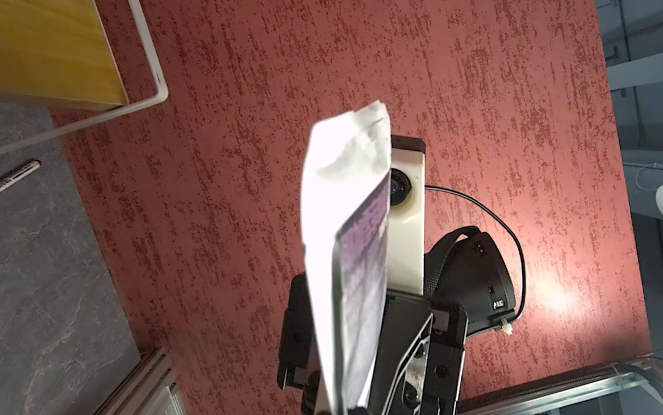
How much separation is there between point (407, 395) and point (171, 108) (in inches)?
25.95

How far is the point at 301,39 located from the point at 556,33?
17.47 inches

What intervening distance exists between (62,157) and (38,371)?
1.030 ft

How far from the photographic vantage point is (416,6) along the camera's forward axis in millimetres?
674

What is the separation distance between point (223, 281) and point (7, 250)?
0.33 meters

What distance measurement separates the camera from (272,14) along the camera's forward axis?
0.68 metres

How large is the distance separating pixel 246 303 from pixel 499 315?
0.57 metres

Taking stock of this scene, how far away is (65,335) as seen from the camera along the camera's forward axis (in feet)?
1.90

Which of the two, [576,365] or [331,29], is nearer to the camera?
[331,29]

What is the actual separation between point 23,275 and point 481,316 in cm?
57.4

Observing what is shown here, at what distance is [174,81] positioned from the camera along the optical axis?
0.71 meters

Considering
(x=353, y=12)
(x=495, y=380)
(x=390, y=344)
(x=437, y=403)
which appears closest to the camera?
(x=390, y=344)

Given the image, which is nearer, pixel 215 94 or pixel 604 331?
pixel 215 94

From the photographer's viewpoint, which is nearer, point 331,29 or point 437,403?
point 437,403

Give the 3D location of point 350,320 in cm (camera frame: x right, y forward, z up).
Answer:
(0.5, 9.4, -2.5)

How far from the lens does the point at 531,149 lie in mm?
708

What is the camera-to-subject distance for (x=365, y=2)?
26.61 inches

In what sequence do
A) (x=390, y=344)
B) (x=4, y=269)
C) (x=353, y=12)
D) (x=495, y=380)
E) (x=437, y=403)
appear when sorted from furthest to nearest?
1. (x=495, y=380)
2. (x=353, y=12)
3. (x=4, y=269)
4. (x=437, y=403)
5. (x=390, y=344)

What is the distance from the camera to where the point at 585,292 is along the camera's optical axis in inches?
29.48

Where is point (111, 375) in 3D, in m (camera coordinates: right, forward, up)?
(-0.349, 0.643, -0.251)

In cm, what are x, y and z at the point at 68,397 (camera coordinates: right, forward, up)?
(-35.9, 55.4, -24.3)

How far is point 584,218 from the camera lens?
72.5cm

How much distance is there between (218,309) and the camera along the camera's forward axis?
0.78 meters
